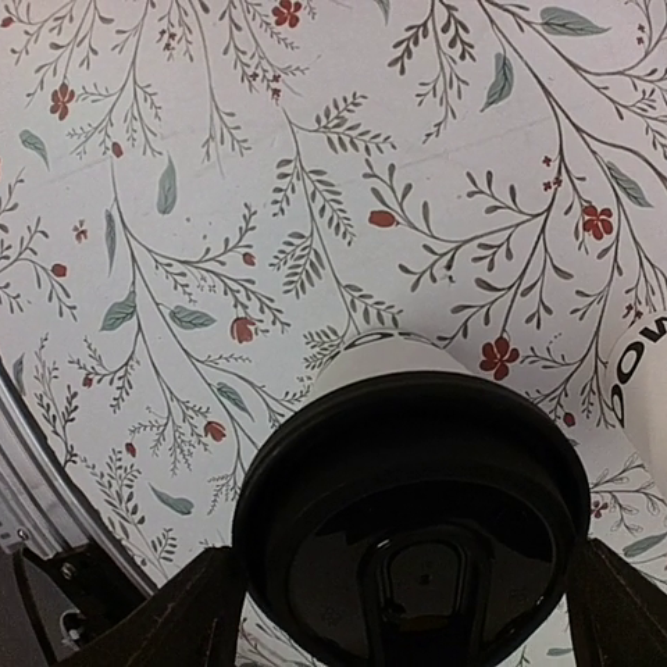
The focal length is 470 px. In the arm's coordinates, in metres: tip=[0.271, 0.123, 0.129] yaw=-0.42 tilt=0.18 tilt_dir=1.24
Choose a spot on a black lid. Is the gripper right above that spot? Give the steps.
Black lid: pixel (413, 513)
Going straight down, the gripper lands at: (401, 564)
Offset right in the image: about 0.002 m
Offset up in the image: about 0.014 m
Image right, in the arm's axes = (cos(yaw), sin(yaw)) = (cos(-0.42), sin(-0.42)) = (0.913, -0.408)
Image up, in the arm's axes = (-sin(yaw), cos(yaw)) = (0.408, 0.913)
Move = offset right * image right + offset up * image up = 0.002 * (0.913, -0.408) + 0.014 * (0.408, 0.913) = (0.008, 0.012) m
New position = tip + move = (0.271, 0.123) + (0.008, 0.012) = (0.279, 0.135) m
Length of the move = sqrt(0.008^2 + 0.012^2) = 0.014 m
Lined up (within 0.02 m)? 0.014 < 0.02, so yes
